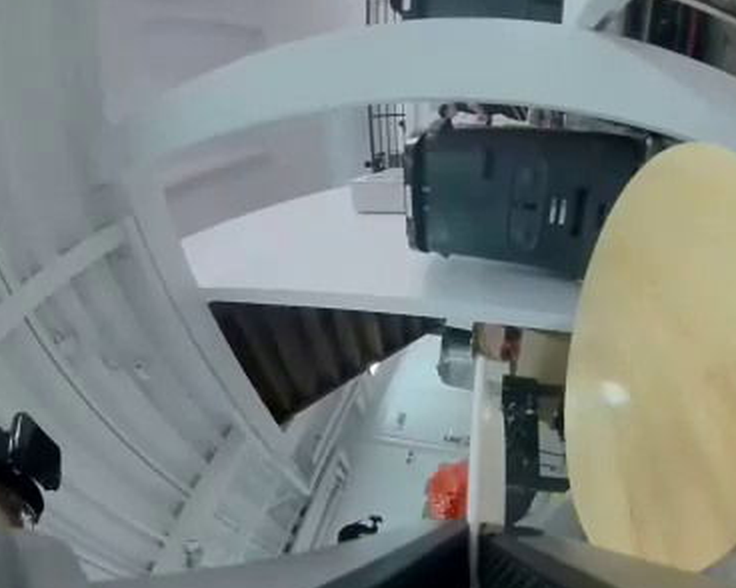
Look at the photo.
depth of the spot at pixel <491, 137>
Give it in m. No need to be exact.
About 1.02 metres
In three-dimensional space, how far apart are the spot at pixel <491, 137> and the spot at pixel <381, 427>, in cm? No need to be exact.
About 349 centimetres
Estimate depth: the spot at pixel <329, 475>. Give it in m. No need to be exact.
About 2.91 metres
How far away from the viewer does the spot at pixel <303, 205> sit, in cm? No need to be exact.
About 312 centimetres
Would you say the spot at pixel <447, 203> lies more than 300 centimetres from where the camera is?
No
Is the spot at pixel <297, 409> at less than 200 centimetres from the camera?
No
